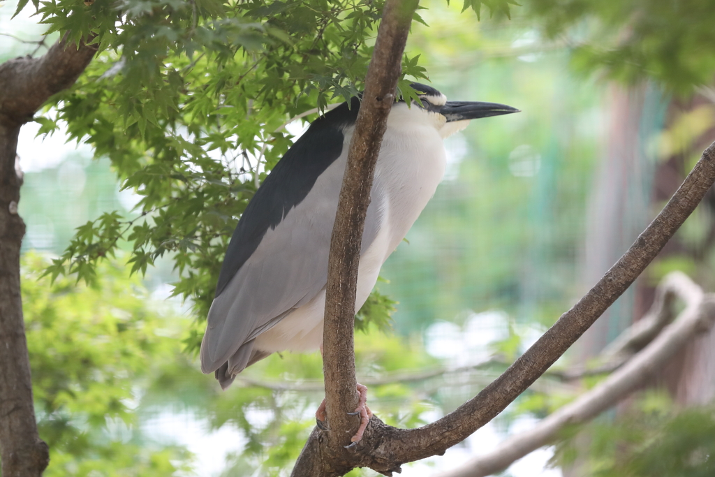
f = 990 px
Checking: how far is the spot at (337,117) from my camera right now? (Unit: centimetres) 98.4
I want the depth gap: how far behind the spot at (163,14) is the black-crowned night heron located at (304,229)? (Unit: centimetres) 22.3
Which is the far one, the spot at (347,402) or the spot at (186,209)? spot at (186,209)
